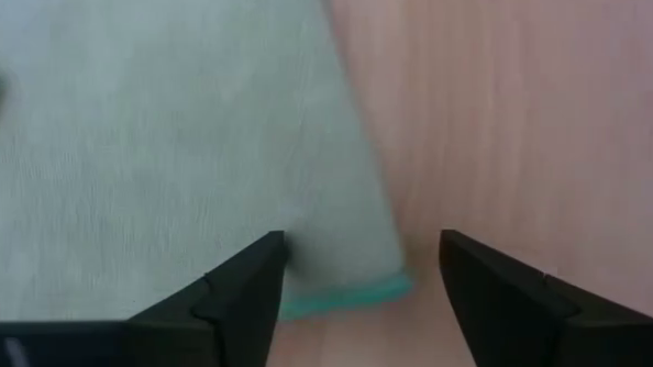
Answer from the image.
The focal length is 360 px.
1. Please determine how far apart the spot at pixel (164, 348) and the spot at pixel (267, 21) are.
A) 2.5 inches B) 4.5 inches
B) 4.5 inches
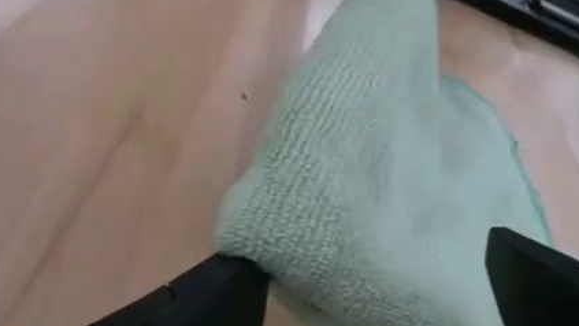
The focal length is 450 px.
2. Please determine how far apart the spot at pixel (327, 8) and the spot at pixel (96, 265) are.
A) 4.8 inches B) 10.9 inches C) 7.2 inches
B) 10.9 inches
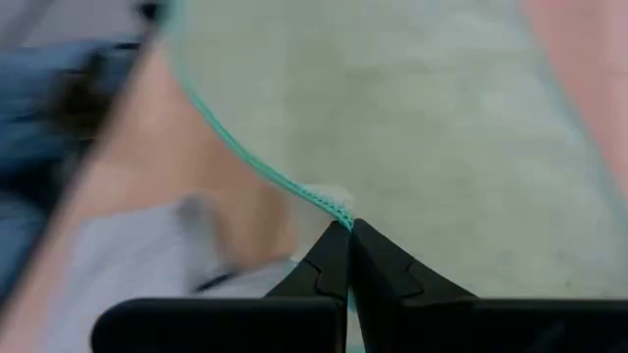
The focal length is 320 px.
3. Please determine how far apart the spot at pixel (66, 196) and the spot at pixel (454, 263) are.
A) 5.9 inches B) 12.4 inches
B) 12.4 inches
